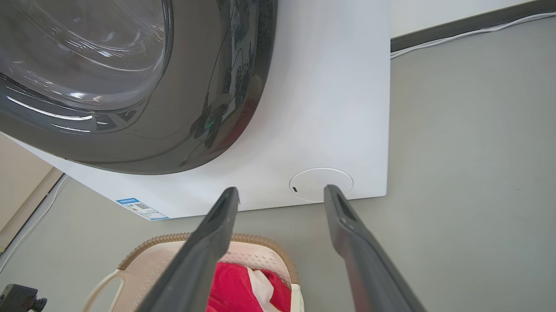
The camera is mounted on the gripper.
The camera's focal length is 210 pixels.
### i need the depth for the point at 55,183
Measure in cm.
approximately 89.7 cm

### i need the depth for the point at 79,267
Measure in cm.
approximately 58.8 cm

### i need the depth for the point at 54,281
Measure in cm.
approximately 58.8 cm

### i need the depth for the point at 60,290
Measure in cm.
approximately 56.0 cm

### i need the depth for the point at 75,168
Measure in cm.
approximately 39.4 cm

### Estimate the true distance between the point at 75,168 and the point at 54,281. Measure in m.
approximately 0.484 m

